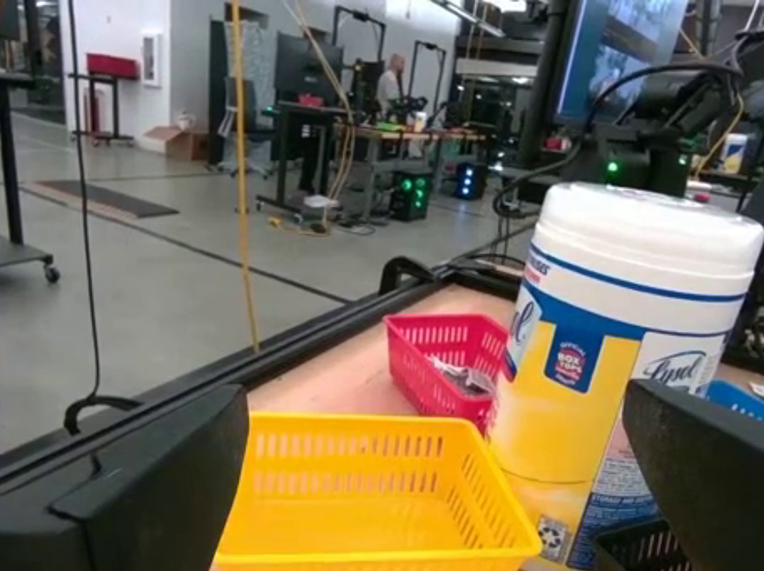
To be level with the yellow tray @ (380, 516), the gripper must still advance 16.8 cm.
In the plane normal to the approach direction, the tool must move to align with the yellow tray by 1.2 cm to the left and 17.6 cm down.
